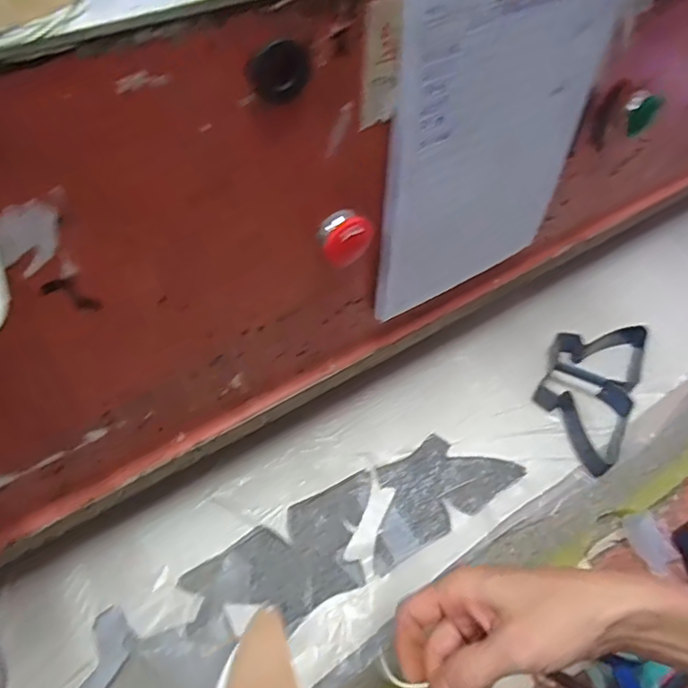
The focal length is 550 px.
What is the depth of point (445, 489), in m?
0.55
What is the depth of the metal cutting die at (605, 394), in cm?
61.3
